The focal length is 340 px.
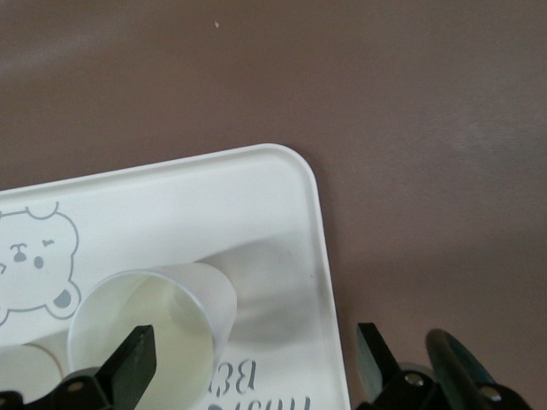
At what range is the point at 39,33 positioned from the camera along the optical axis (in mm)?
270

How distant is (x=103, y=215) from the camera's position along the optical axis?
261mm

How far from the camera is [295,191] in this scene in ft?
0.784

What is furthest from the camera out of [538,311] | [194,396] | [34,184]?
[34,184]

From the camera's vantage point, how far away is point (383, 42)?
23.3cm

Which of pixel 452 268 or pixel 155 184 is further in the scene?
pixel 155 184

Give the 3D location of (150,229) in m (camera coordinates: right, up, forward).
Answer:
(-0.092, -0.018, 0.256)

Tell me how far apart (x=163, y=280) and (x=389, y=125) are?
0.633ft

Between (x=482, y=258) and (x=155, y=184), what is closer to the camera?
(x=482, y=258)

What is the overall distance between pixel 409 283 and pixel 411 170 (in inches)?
3.02

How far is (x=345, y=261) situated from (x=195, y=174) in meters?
0.124

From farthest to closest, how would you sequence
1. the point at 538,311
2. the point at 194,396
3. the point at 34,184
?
the point at 34,184 > the point at 538,311 > the point at 194,396

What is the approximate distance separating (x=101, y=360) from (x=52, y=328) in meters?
0.119

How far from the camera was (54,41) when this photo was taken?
0.879ft

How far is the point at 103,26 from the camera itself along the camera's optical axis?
26.2 centimetres

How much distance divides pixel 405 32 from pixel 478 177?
11.0 cm

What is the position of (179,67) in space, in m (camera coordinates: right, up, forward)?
(-0.070, 0.102, 0.254)

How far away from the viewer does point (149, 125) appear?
0.257m

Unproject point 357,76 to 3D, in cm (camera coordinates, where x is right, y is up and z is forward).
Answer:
(5.8, 8.9, 23.6)

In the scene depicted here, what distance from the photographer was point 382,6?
0.233 metres

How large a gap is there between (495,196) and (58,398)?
0.826ft

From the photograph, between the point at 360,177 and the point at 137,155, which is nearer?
the point at 360,177

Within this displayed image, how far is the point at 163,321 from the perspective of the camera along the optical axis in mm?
242
